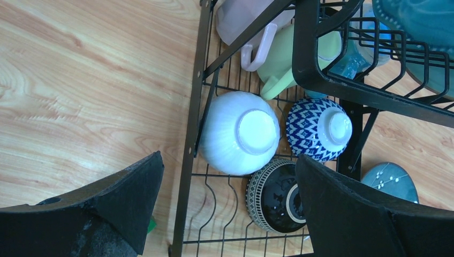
Is the white bowl at x=240, y=133 small enough across to fit a 13 cm opening? Yes or no?
yes
checking depth order, the blue patterned bowl at x=319, y=122 or the white bowl at x=240, y=133 nearer the camera? Answer in a sentence.
That's the white bowl.
Work out how far the green mug at x=274, y=70 is from the camera's viewpoint. Answer in cm. Tell me briefly.
Somewhere near 32.2 cm.
Estimate how far the blue patterned bowl at x=319, y=122 lies from the green mug at x=274, y=70 in the physical scene. Answer in cm. Tell me briefly.
About 10.2 cm apart.
